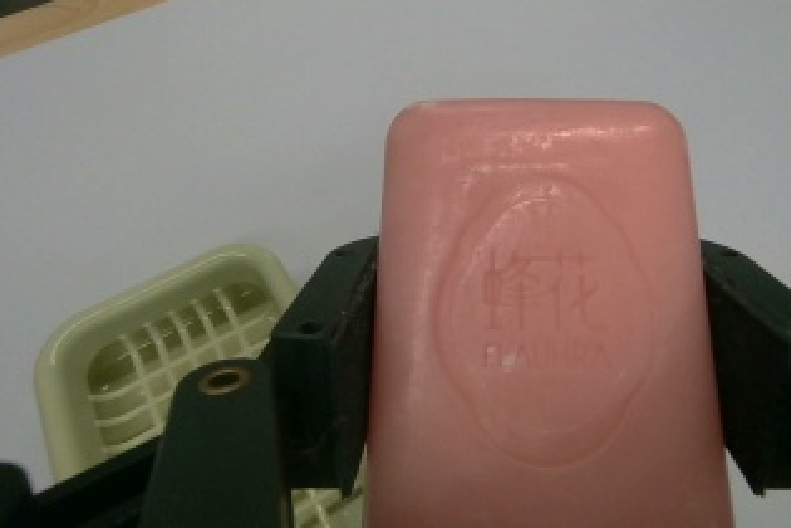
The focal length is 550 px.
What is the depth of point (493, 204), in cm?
7.9
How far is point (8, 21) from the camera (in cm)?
34.7
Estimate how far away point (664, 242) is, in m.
0.079
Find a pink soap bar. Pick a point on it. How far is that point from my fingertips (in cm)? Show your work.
Where the fingertips would meet: pixel (518, 282), depth ≈ 11.4 cm
Pink soap bar: pixel (548, 441), depth ≈ 6.9 cm
Forward = object depth - fingertip depth = 6.9 - 11.4 = -4.5 cm
Right of the fingertips ≈ 0.0 cm
Down from the fingertips ≈ 1.7 cm
Straight-line distance = sqrt(forward^2 + right^2 + down^2) = sqrt((-4.5)^2 + 0.0^2 + 1.7^2) = 4.8 cm
